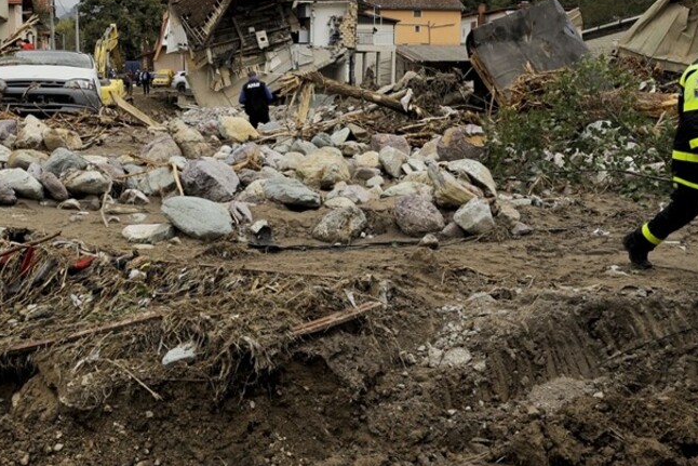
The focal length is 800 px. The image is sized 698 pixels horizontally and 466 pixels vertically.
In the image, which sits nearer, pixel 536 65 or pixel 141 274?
pixel 141 274

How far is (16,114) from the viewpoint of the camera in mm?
9403

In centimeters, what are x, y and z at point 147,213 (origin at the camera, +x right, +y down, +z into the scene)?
(-160, -16, 622)

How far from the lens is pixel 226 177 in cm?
668

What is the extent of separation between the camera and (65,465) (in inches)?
140

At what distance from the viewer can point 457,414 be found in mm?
3708

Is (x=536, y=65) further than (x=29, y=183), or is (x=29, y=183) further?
(x=536, y=65)

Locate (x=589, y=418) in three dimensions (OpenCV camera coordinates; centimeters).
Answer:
(96, 74, 339)

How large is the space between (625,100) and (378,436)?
6.28 meters

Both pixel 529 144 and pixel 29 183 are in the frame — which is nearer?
pixel 29 183

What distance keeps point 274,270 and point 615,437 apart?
210 cm

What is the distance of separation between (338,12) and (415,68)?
11.5m

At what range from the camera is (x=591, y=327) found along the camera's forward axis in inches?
166

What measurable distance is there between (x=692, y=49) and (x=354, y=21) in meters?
18.9

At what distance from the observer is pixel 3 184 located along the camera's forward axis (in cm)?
625

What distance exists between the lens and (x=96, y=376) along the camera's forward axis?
3785 mm

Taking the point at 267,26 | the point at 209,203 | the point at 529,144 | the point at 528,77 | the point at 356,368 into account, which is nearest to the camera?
the point at 356,368

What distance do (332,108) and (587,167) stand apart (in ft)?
16.9

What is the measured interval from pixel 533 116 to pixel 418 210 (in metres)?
2.78

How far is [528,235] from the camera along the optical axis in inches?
247

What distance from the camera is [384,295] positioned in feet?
14.3

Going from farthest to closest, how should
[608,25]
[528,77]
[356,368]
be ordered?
[608,25]
[528,77]
[356,368]

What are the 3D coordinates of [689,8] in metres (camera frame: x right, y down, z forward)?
(4.92, -3.29, 11.98)
